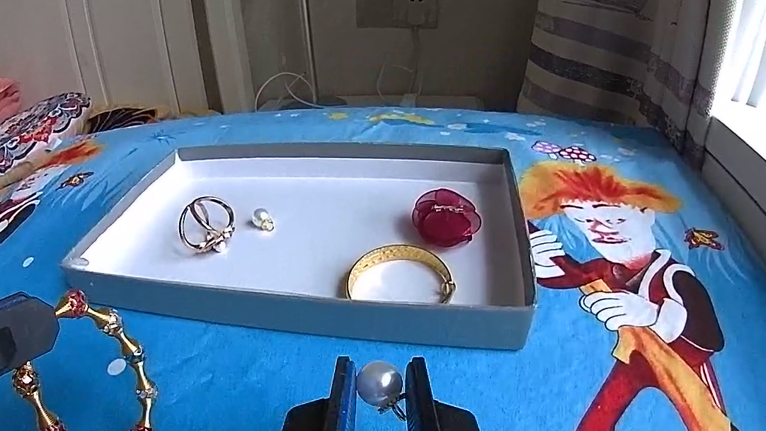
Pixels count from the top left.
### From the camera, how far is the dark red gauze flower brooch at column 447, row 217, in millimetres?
265 mm, roughly.

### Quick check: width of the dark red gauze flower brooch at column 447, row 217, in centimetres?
roughly 4 cm

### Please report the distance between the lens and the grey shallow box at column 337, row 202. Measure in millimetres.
Close to 324 mm.

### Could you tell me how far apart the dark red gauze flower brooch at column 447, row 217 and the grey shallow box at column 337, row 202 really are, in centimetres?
~10 cm

